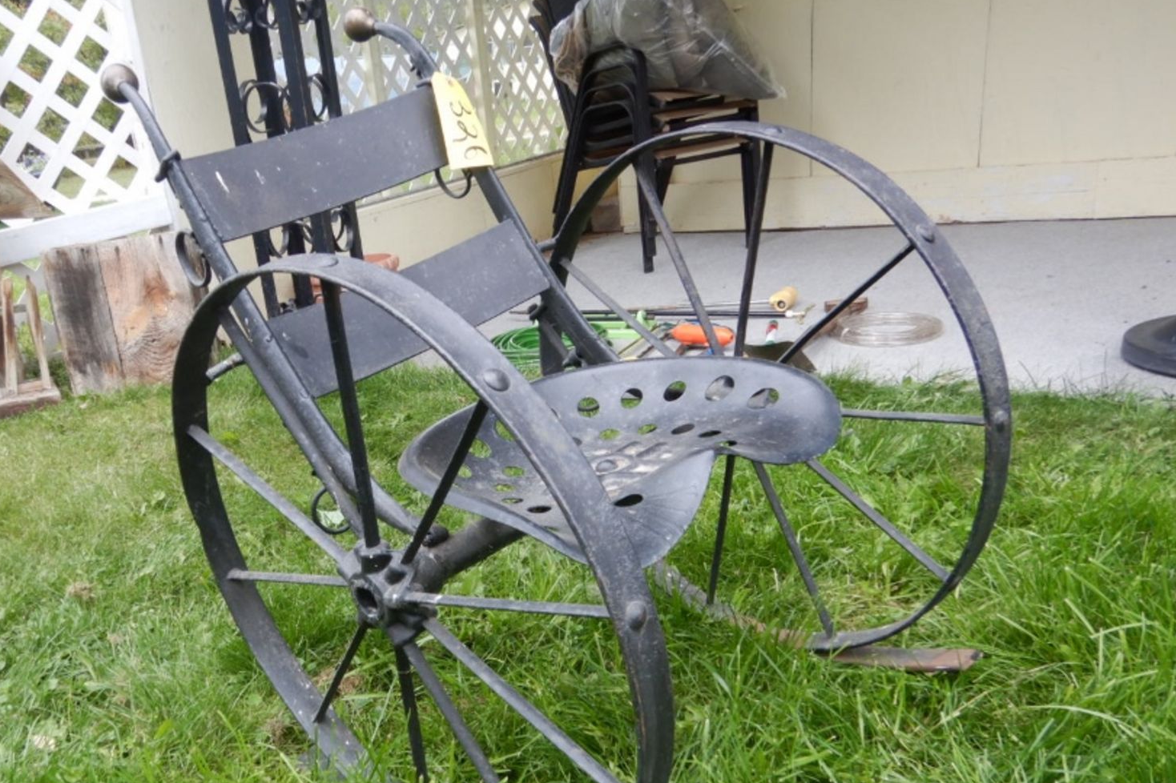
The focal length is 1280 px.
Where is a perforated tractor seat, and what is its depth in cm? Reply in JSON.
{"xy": [635, 443], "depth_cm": 121.5}
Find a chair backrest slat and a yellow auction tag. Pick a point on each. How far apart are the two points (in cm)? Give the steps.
Chair backrest slat: pixel (445, 276), depth ≈ 142.2 cm
Yellow auction tag: pixel (460, 124), depth ≈ 140.5 cm
Difference in the image plane ≈ 16.5 cm
Depth difference = 142.2 − 140.5 = 1.7 cm
Total distance = √(difference in the image plane² + depth difference²) = √(16.5² + 1.7²) = 16.6 cm
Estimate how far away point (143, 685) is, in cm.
150.8
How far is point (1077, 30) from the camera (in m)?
3.219
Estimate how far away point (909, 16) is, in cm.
341.4
